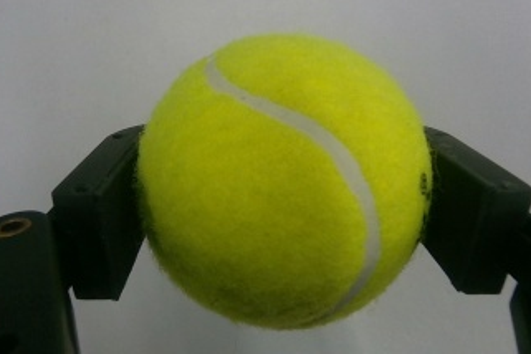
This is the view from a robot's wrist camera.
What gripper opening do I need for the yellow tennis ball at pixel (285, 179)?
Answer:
Approx. 2.5 inches
